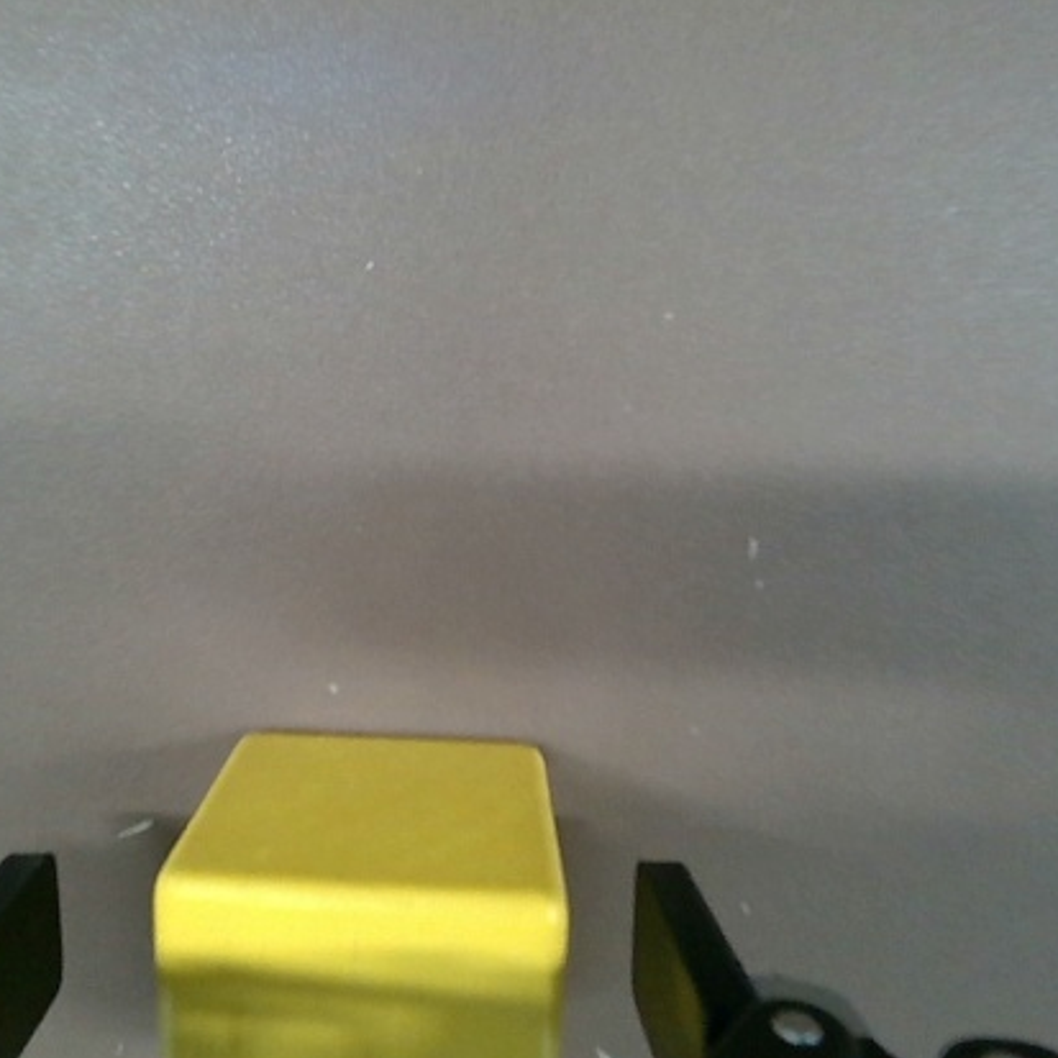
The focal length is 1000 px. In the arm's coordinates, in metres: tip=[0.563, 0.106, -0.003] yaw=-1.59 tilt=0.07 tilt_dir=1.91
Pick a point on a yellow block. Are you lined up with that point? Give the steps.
Yellow block: at (365, 851)
Going straight down, the gripper lands at: (356, 887)
Offset right in the picture: about 0.007 m
Offset up in the picture: about 0.025 m
Picture right, in the arm's axes = (cos(yaw), sin(yaw)) = (cos(-1.59), sin(-1.59)) = (-0.019, -1.000)
Picture up, in the arm's axes = (-sin(yaw), cos(yaw)) = (1.000, -0.019)
Move = offset right * picture right + offset up * picture up = 0.007 * (-0.019, -1.000) + 0.025 * (1.000, -0.019) = (0.025, -0.007) m
New position = tip + move = (0.563, 0.106) + (0.025, -0.007) = (0.588, 0.099) m
Length of the move = sqrt(0.025^2 + (-0.007)^2) = 0.026 m
Lined up (within 0.02 m)? 0.026 >= 0.02, so no
